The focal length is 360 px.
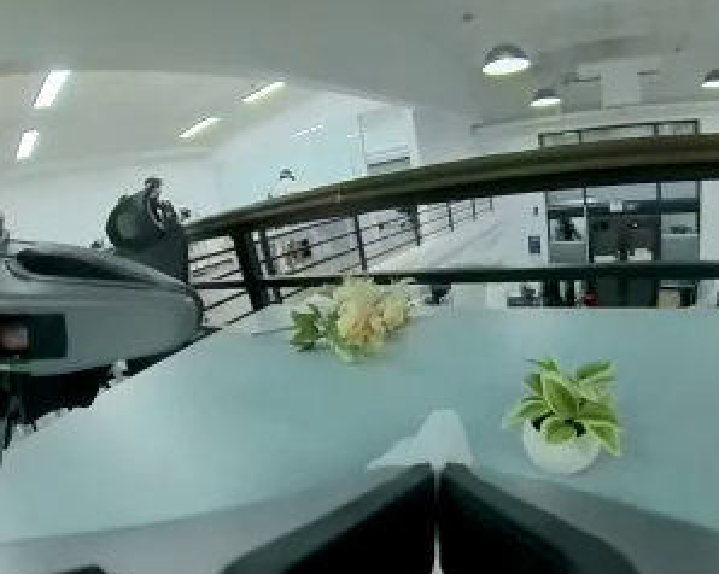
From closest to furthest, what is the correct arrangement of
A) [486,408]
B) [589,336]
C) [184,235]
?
[486,408]
[589,336]
[184,235]

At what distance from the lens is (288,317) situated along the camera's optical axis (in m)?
0.801

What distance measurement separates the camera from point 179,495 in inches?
12.28

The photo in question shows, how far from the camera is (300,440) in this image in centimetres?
36.2

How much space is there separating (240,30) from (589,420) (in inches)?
138.16

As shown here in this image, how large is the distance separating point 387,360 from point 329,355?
0.343 feet

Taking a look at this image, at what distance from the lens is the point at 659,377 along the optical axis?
0.290 meters

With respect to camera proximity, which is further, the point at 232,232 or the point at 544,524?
the point at 232,232

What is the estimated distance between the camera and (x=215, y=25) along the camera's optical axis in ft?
8.249

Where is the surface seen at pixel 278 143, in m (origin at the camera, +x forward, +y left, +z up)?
(6.078, 1.425, 2.412)

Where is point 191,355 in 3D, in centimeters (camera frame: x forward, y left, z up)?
(68.5, 32.1, -12.7)

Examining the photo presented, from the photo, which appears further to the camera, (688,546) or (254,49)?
(254,49)

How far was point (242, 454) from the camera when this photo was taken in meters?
0.358

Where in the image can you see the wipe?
[425,444]

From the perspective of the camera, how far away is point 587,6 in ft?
10.704

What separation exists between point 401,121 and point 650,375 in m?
5.668

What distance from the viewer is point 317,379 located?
487mm

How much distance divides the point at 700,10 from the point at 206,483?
6108 mm
